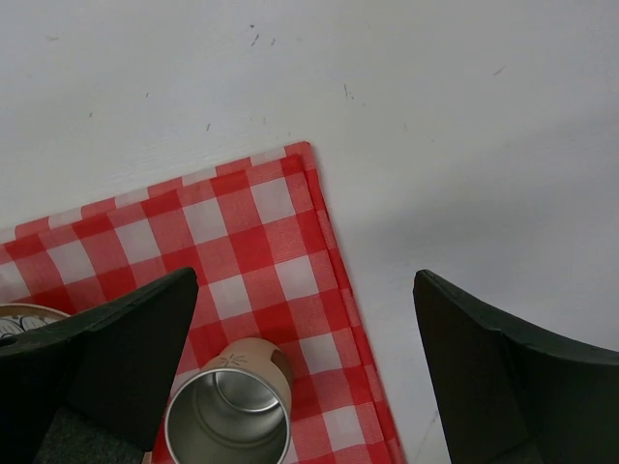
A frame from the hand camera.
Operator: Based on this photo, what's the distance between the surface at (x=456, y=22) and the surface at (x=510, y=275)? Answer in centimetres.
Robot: 20.8cm
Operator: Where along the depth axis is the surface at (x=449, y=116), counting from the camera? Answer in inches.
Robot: 11.9in
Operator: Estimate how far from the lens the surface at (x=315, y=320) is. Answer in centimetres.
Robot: 30.3cm
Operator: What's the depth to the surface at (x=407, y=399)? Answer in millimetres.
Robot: 308mm
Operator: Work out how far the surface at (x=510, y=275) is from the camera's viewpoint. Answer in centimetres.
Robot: 30.3cm
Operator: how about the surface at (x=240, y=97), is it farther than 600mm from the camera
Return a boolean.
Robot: False
